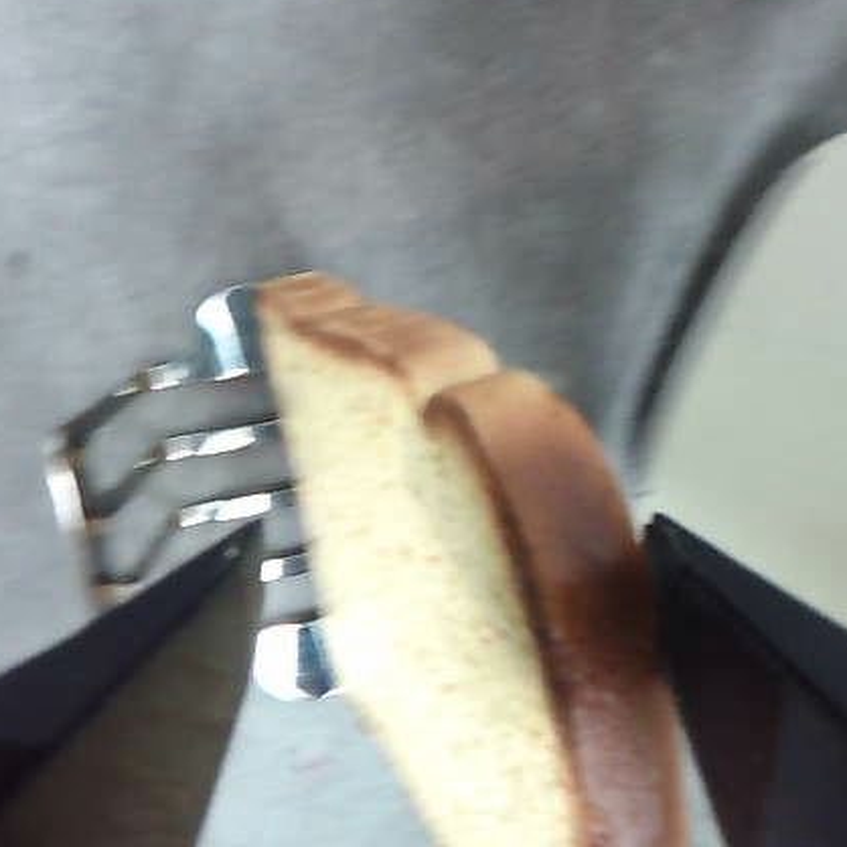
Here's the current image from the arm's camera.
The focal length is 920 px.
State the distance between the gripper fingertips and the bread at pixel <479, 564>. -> I estimate 0.7 in.
